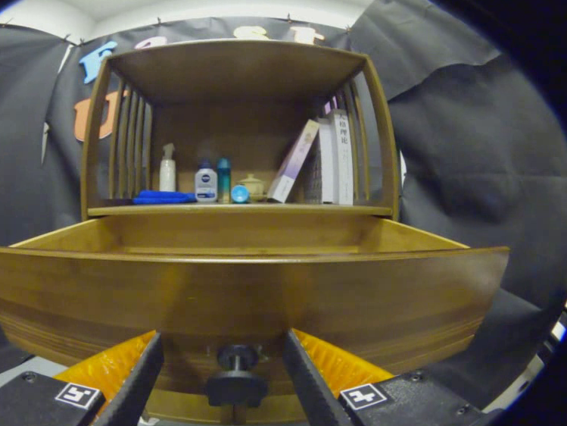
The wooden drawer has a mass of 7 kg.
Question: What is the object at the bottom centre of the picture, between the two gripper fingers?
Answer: It is a dark round knob on the front of the drawer.

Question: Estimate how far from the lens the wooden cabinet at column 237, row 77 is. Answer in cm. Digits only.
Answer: 53.4

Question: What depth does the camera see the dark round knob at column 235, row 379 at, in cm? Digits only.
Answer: 9.0

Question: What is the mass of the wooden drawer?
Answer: The mass of the wooden drawer is 7 kg.

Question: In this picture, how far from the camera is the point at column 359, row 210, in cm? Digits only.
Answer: 39.0

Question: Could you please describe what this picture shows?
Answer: The picture shows a wooden cabinet with an open drawer, a shelf above it holding bottles and books, and a gripper with orange fingers in the foreground.

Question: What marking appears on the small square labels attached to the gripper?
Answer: Black-and-white blocky pattern

